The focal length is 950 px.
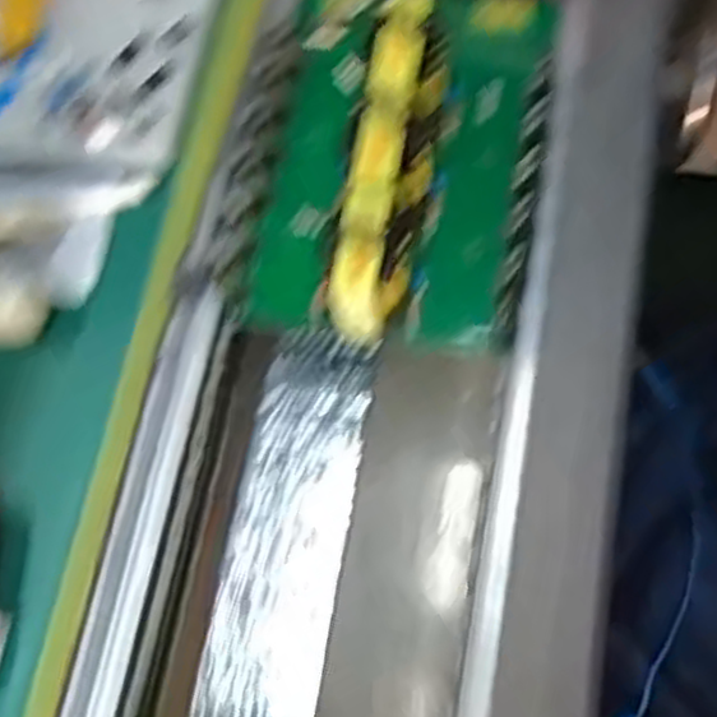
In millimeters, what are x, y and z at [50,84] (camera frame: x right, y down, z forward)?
(-142, -126, 433)

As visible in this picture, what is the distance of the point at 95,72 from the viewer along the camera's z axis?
0.434 meters

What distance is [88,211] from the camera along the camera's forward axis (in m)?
0.415

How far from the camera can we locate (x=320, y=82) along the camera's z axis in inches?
17.29

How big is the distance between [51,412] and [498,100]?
0.242m

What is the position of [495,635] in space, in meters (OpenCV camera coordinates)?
(0.050, 0.101, 0.347)

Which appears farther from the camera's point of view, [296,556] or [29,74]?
[296,556]

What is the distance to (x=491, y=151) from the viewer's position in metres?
0.423

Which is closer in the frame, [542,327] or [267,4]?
[542,327]

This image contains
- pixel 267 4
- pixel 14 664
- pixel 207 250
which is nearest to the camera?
pixel 14 664

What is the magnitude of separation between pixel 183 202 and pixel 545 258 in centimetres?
15.8

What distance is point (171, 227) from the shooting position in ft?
1.349

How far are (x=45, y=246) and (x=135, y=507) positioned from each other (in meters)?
0.120

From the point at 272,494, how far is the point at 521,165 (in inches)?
8.11

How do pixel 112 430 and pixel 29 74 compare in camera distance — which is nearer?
pixel 112 430

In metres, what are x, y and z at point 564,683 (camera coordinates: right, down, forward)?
(0.074, 0.117, 0.344)

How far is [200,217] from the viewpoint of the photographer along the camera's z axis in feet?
1.341

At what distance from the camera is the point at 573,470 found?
1.195ft

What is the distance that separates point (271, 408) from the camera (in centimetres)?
49.6

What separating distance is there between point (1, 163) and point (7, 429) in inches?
5.10

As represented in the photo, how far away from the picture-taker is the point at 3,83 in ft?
1.431

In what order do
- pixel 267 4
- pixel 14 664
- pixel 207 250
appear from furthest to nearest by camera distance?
1. pixel 267 4
2. pixel 207 250
3. pixel 14 664

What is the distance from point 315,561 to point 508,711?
16.5 cm
